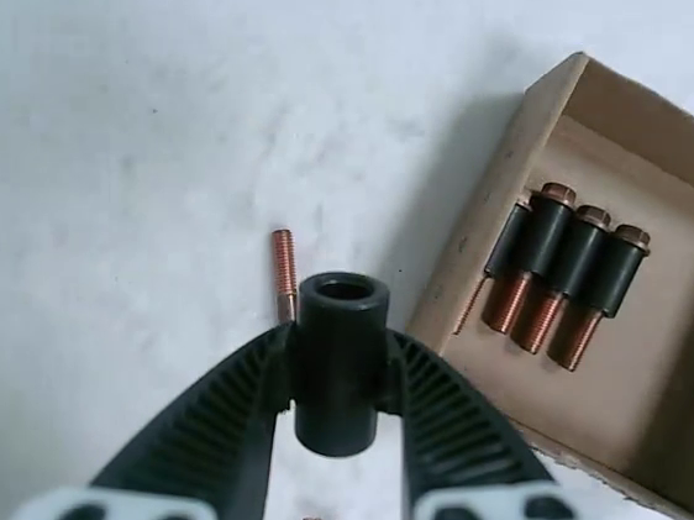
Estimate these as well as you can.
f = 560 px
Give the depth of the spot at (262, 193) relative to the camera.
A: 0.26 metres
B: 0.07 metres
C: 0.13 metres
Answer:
A
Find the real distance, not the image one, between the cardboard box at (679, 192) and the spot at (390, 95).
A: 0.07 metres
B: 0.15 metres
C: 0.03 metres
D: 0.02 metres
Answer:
B
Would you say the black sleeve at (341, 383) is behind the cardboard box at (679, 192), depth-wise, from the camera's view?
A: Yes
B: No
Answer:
B
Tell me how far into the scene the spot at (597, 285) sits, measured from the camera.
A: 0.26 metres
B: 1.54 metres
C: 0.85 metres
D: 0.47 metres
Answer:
A
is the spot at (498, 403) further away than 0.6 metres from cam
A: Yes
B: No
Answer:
B
